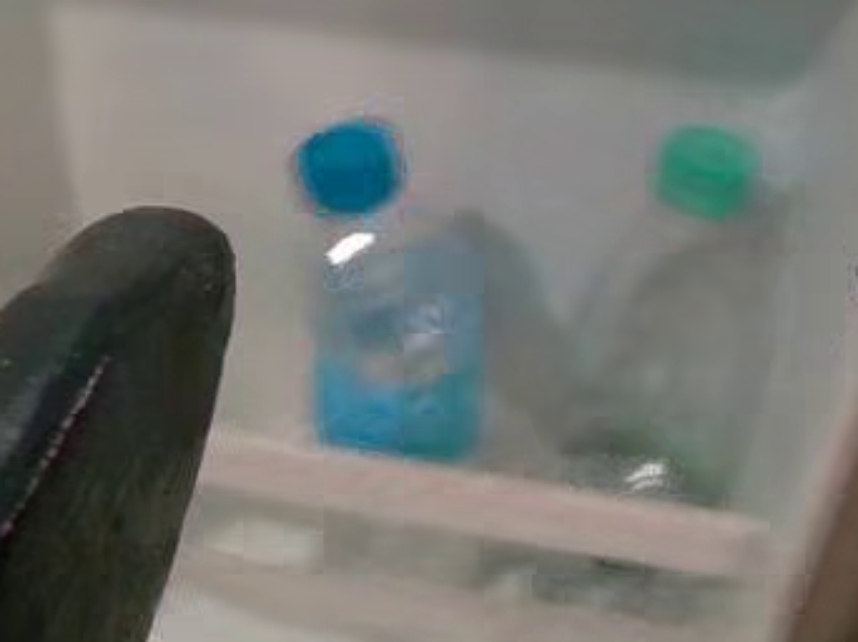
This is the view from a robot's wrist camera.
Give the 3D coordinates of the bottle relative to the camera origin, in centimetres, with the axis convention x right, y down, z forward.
(-2.8, 3.7, 30.8)
